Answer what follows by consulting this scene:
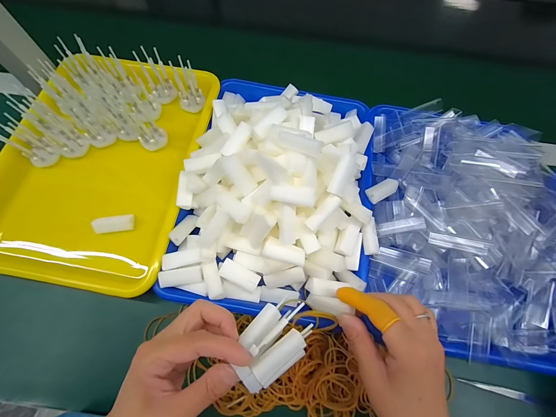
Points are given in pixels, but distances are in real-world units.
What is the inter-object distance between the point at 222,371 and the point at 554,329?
357 mm

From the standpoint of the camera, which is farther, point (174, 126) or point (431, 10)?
point (431, 10)

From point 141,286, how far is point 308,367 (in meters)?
0.200

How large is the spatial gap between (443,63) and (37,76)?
1.876m

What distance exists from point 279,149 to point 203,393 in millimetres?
227

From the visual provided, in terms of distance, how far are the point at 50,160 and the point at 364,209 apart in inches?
16.74

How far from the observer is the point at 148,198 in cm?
50.1

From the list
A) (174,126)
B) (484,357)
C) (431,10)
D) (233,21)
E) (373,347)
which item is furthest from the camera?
(431,10)

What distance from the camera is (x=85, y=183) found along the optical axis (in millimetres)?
417

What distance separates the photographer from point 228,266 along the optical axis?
0.294 metres

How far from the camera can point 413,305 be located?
24.4 centimetres

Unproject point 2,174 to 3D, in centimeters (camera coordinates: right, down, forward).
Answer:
(-35.9, -4.4, 33.9)

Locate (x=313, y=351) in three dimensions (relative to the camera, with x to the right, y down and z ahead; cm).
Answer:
(3.8, 15.3, 27.9)

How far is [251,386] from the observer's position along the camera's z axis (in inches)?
7.75

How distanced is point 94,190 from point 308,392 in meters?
0.436

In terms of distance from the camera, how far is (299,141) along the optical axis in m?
0.266

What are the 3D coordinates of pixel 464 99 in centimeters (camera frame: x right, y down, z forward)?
(102.8, -60.1, 143.5)

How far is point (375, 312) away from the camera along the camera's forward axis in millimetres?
229

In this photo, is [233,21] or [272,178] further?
[233,21]

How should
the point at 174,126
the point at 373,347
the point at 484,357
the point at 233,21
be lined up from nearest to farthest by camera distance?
the point at 373,347 → the point at 484,357 → the point at 174,126 → the point at 233,21

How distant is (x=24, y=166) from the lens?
35.0 cm

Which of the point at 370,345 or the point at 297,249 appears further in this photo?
the point at 297,249

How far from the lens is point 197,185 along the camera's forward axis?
0.310 metres
